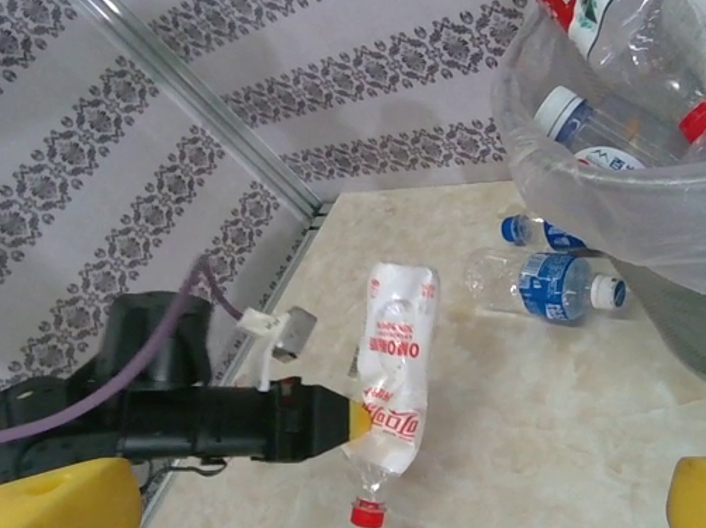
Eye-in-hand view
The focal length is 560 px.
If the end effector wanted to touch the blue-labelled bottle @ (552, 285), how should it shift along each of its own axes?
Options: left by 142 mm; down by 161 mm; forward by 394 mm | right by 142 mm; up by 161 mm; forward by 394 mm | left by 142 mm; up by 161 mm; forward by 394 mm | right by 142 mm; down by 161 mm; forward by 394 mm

right by 142 mm; down by 161 mm; forward by 394 mm

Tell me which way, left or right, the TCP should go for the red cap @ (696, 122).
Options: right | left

right

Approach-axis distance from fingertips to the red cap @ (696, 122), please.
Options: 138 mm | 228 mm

228 mm

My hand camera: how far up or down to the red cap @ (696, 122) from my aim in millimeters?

up by 20 mm

